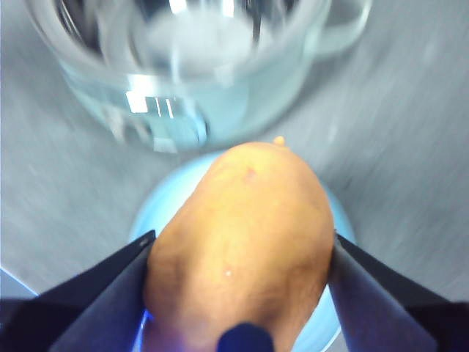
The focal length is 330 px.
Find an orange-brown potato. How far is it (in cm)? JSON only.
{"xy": [242, 256], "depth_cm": 9.0}
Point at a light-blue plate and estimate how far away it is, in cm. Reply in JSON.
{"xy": [321, 329], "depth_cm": 29.2}
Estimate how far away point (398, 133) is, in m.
0.351
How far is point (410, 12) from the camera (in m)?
0.393
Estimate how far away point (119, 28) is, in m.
0.330
